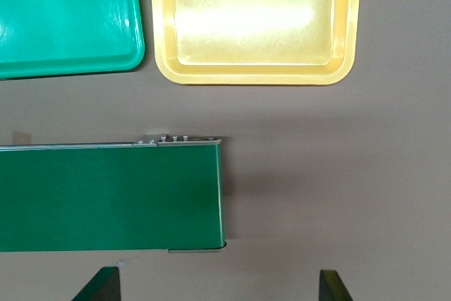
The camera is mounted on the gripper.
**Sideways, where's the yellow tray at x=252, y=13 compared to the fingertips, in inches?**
Approximately 0.9 inches right.

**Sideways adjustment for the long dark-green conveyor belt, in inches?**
7.5 inches left.

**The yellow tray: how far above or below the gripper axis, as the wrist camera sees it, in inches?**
A correction of 8.5 inches up.

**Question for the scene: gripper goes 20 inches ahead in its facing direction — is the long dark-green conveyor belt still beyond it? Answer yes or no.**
no

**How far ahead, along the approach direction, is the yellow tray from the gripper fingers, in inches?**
Roughly 12.7 inches.

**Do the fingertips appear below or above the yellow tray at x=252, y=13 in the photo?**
In the photo, the fingertips are below the yellow tray at x=252, y=13.

